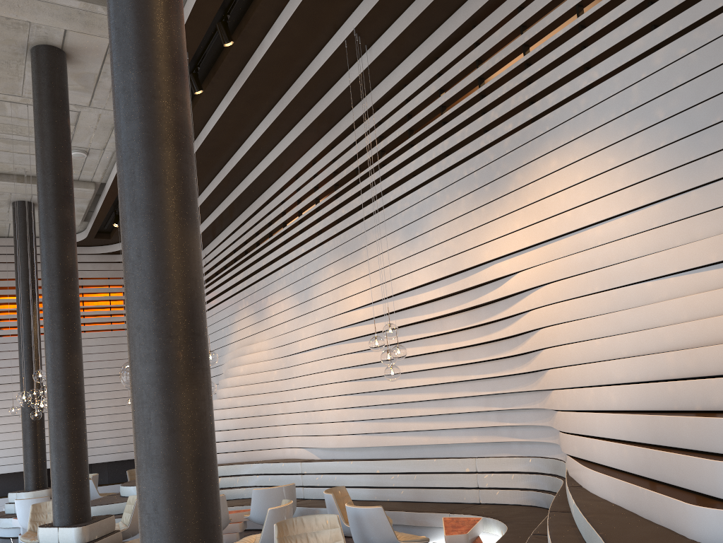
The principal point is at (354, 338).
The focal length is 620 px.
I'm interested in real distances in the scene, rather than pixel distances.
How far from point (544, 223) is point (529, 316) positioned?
83 centimetres

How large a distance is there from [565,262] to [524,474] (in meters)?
2.70

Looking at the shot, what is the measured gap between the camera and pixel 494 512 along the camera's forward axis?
21.8 feet

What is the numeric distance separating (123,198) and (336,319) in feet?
18.4

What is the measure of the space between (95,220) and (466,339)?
9.39 meters

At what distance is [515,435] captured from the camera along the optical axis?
6.82 meters

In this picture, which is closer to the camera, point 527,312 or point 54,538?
point 527,312

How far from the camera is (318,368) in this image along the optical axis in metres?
8.98

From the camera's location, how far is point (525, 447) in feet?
22.4

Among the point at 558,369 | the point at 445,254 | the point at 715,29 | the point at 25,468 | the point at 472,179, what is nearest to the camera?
the point at 715,29

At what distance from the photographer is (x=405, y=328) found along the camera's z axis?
24.3ft

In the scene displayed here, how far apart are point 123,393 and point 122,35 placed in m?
12.7

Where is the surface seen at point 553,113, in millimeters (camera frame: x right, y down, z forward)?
(1665, -1878, 5191)

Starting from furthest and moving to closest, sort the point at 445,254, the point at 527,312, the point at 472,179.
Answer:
the point at 445,254 → the point at 472,179 → the point at 527,312

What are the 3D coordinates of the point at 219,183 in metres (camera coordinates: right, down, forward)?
(-2.29, -2.63, 10.56)

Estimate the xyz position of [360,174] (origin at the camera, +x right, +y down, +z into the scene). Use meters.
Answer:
(0.08, -2.07, 7.89)

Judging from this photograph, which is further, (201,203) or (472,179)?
(201,203)

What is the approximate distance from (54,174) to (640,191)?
5.91m

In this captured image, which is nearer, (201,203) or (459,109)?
(459,109)

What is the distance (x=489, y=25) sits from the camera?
19.4 feet

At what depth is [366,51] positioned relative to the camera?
7042mm

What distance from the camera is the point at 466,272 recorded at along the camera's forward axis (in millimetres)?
6256

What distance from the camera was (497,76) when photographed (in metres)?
5.77
